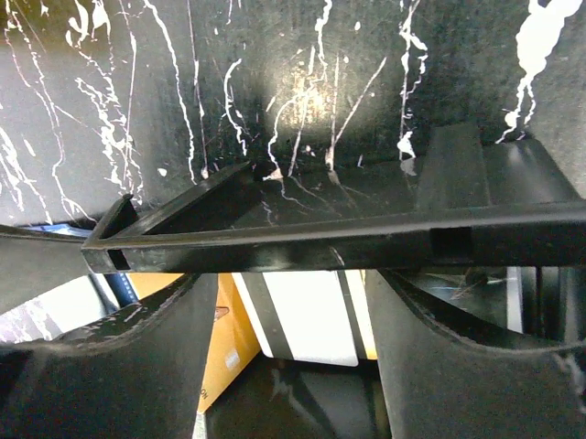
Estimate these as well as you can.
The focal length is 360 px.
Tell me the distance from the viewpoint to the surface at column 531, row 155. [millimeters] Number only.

106

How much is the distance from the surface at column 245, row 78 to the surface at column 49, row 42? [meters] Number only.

0.11

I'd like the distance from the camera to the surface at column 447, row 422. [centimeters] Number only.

7

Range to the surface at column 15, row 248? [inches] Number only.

6

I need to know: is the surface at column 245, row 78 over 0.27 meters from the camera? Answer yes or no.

no

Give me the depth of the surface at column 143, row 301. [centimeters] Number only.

10

